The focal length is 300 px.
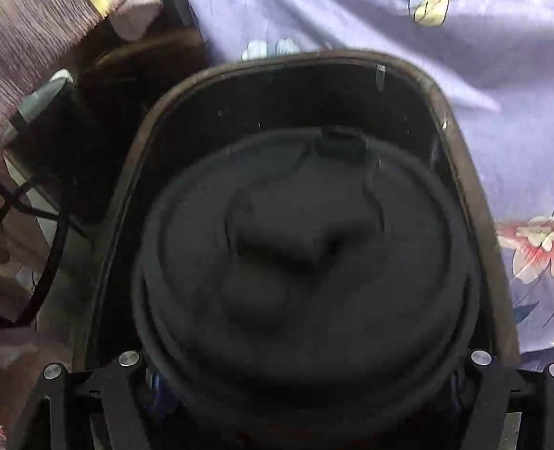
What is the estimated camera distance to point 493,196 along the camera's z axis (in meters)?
0.26

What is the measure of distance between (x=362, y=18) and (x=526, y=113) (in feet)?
0.68

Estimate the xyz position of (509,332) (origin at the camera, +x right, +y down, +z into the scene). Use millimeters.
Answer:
(93, 45, 86)

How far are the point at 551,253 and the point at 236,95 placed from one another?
39.7 centimetres

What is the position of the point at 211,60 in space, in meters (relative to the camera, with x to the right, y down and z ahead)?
(-0.122, -0.286, 0.452)

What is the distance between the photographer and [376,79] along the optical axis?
19.4 centimetres

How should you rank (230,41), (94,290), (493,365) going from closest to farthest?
(493,365)
(94,290)
(230,41)

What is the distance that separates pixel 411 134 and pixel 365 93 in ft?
0.17

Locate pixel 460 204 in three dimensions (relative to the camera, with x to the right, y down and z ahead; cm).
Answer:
(8.8, -1.0, 12.2)

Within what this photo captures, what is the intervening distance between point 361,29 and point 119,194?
30.1 centimetres

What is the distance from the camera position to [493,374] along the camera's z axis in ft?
0.19

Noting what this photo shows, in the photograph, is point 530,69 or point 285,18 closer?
point 530,69

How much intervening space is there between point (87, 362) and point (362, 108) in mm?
259

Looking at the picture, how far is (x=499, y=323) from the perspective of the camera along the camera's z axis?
0.292 feet

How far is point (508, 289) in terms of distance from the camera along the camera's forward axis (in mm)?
95

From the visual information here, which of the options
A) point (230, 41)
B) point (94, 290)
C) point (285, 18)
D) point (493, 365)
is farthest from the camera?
point (230, 41)

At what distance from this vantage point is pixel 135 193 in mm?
173

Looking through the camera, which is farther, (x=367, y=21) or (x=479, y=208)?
(x=367, y=21)

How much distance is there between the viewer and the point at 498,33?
0.15 m

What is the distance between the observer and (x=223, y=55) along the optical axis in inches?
16.44

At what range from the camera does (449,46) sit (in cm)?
20.8

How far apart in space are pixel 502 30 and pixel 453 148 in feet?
0.50

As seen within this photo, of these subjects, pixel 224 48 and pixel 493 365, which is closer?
pixel 493 365
